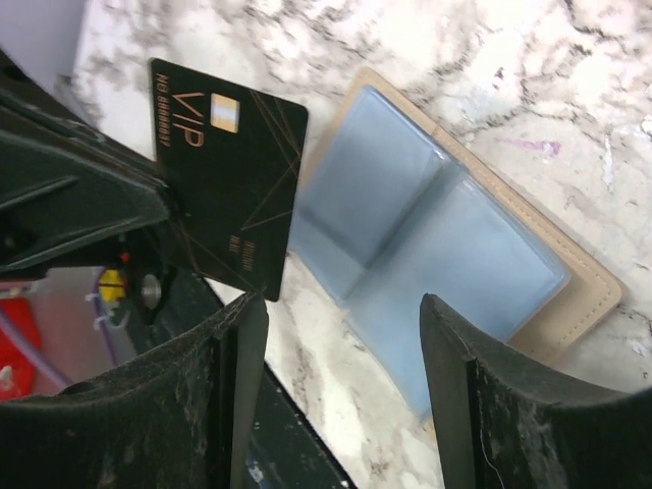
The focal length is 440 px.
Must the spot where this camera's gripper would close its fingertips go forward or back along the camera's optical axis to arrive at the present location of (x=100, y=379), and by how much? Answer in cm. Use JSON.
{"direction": "back", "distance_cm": 6.7}

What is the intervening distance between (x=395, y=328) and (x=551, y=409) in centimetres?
15.6

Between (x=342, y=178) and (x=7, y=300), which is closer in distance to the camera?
(x=342, y=178)

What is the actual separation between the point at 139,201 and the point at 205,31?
0.738ft

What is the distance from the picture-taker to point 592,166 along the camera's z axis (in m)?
0.151

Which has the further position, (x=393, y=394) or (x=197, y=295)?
(x=197, y=295)

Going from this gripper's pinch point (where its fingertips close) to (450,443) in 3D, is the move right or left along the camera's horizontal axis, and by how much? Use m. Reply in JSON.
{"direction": "right", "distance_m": 0.022}

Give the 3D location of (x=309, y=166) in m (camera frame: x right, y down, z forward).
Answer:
(-0.009, -0.045, 0.256)

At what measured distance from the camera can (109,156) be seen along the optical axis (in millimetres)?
167

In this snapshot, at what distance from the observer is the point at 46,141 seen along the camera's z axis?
0.162 meters

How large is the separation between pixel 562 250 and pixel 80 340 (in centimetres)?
54.2

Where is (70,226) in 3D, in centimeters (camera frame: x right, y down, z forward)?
(-10.1, -0.7, 18.1)

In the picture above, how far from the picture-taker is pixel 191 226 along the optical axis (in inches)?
6.80

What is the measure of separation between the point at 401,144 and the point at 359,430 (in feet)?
0.486

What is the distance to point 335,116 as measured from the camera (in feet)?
0.787

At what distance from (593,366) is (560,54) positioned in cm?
11.5

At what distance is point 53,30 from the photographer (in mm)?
554

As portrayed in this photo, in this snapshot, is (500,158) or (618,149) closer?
(618,149)

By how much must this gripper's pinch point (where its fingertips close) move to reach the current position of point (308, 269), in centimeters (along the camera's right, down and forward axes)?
(-1.5, -0.5, 10.9)

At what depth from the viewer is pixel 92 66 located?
1.668 feet

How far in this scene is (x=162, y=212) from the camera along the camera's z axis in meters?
0.165

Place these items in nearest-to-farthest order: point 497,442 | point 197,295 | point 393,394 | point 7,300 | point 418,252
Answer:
point 497,442 < point 418,252 < point 393,394 < point 197,295 < point 7,300

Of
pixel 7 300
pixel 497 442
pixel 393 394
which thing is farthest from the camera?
pixel 7 300

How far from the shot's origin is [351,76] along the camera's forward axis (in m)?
0.233

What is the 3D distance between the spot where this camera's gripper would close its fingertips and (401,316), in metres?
0.058

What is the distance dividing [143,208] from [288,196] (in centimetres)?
5.7

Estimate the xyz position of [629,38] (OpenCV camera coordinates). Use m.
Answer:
(0.103, -0.070, 0.142)
